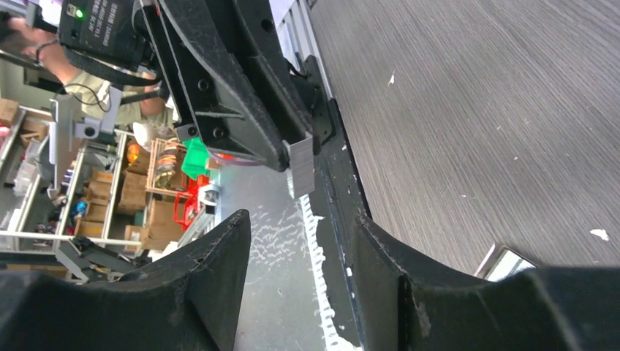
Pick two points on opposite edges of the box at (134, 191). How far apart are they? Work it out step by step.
Real span ≈ 46.0 cm
Endpoints: (129, 214), (138, 174)
Span in pixels = √((138 - 129)² + (214 - 174)²) = 41 px
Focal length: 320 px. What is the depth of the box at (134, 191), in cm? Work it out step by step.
Depth = focal length × real span / span in pixels = 320 × 46.0 / 41 = 359.0 cm
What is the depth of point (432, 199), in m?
0.337
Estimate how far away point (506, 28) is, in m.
0.308
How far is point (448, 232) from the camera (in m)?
0.315
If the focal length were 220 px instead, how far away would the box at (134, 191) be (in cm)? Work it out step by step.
Depth = focal length × real span / span in pixels = 220 × 46.0 / 41 = 246.8 cm
